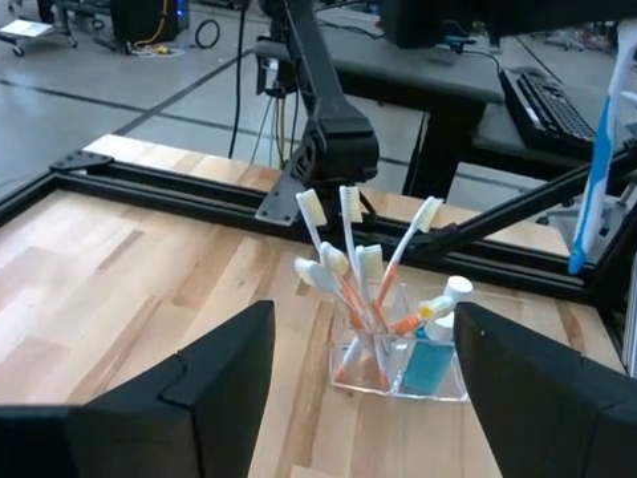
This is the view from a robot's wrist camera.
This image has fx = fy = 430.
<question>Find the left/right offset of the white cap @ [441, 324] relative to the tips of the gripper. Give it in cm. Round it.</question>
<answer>8 cm to the right.</answer>
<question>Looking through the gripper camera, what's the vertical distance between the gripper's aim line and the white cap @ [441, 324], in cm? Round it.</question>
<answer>12 cm down.</answer>
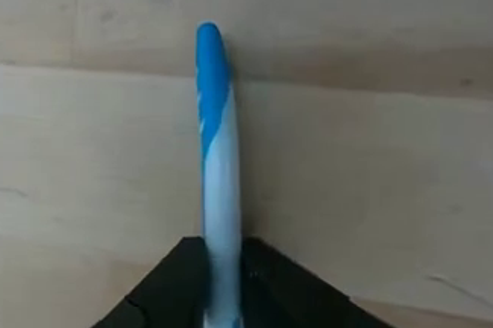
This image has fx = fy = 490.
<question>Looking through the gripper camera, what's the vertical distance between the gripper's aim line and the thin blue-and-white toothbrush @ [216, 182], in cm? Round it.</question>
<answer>2 cm up.</answer>
